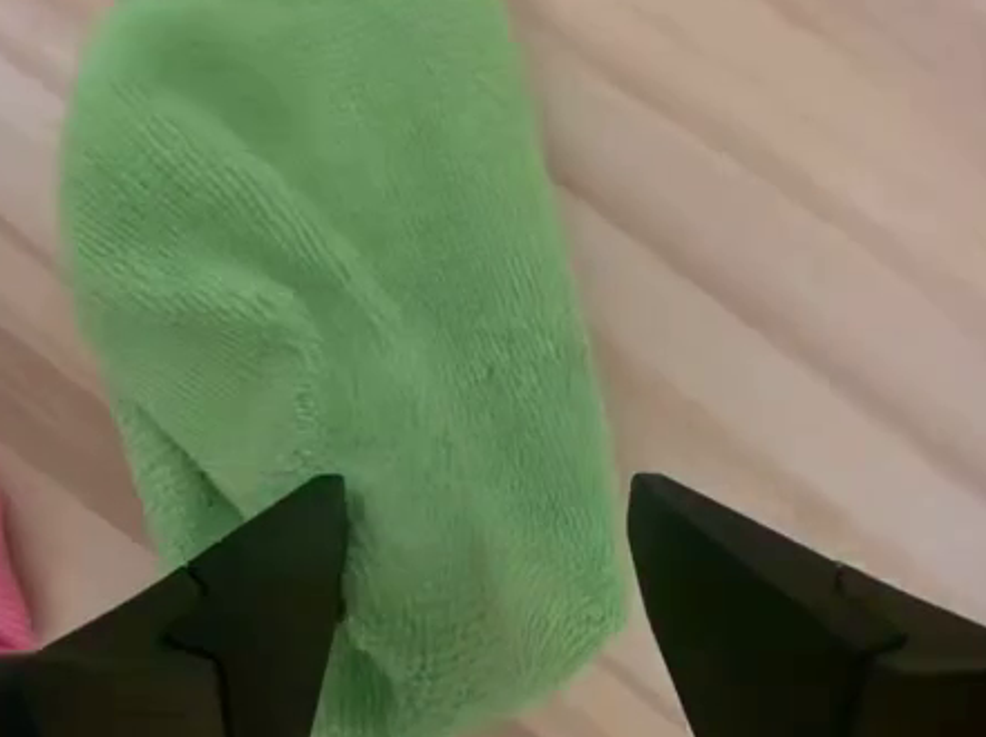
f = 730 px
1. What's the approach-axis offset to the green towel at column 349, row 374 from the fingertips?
The along-axis distance from the fingertips to the green towel at column 349, row 374 works out to 36 millimeters.
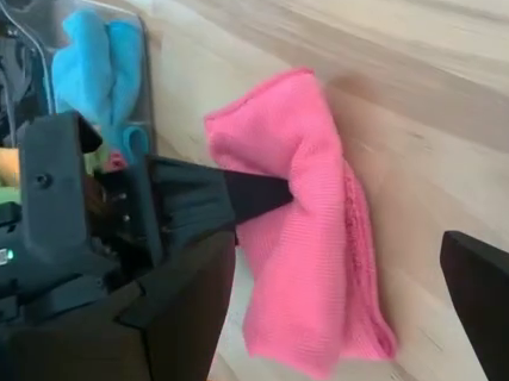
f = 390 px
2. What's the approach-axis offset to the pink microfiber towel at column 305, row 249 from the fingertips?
The along-axis distance from the fingertips to the pink microfiber towel at column 305, row 249 works out to 72 millimeters.
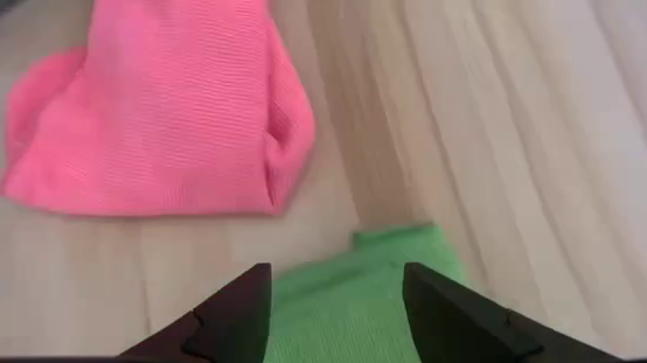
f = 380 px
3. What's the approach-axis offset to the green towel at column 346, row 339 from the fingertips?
The along-axis distance from the fingertips to the green towel at column 346, row 339 works out to 47 millimeters.
